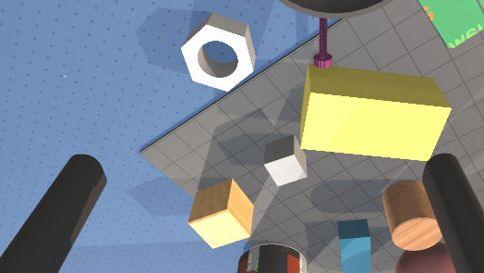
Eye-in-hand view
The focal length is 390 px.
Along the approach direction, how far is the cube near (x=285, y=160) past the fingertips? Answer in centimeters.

11

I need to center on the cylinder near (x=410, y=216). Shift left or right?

right

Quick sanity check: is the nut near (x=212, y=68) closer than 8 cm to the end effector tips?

Nope

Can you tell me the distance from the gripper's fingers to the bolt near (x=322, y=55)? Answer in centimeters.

13

